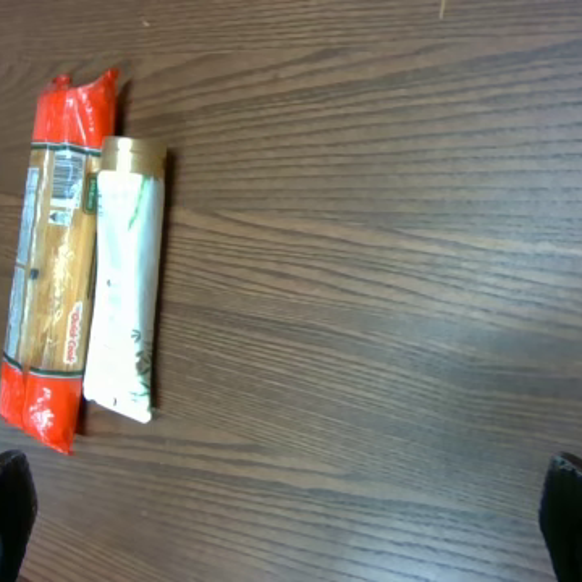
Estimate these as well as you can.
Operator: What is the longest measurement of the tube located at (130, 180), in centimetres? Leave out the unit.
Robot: 21.1
